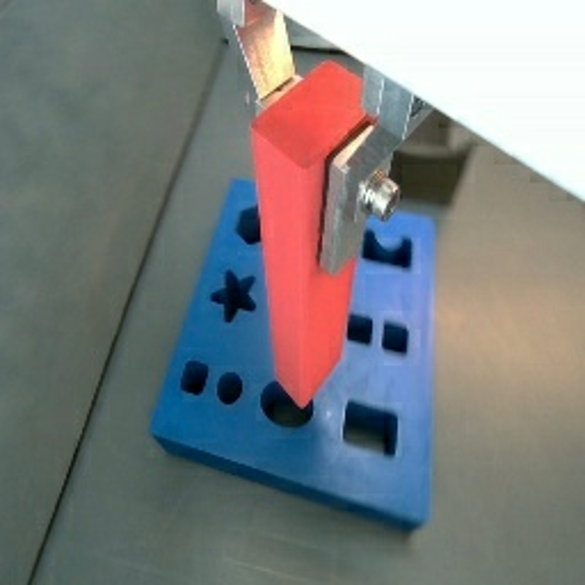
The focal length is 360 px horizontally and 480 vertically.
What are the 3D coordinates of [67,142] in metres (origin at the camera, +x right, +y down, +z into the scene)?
(-0.232, -0.121, 0.376)

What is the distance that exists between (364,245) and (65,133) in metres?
0.33

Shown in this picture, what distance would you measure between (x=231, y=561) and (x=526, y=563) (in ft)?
0.80

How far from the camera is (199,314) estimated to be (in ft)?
1.11

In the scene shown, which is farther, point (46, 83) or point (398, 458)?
point (46, 83)

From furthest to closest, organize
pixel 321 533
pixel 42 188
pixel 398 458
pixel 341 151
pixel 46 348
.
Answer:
pixel 42 188 > pixel 46 348 > pixel 321 533 > pixel 398 458 > pixel 341 151

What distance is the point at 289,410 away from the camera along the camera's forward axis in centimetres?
34.7

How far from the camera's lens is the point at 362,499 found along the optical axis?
270 mm

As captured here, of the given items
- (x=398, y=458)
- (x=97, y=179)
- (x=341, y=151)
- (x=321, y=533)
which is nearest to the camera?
(x=341, y=151)

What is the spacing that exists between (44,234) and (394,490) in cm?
36.0

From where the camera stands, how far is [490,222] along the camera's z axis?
17.16 inches

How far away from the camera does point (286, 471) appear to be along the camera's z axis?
279 millimetres

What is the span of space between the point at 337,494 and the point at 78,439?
0.25 meters

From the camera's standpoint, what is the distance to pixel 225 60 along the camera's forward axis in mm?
594

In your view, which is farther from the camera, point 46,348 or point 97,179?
point 97,179

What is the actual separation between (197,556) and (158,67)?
0.46 metres

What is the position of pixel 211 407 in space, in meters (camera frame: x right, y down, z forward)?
(-0.063, 0.071, 0.302)

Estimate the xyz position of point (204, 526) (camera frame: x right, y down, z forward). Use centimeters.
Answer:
(-7.1, 15.2, 31.0)

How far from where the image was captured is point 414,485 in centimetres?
27.3

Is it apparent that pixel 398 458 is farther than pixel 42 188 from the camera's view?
No

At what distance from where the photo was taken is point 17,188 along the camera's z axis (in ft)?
1.09

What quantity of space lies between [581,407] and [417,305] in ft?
0.58

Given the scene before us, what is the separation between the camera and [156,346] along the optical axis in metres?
0.38
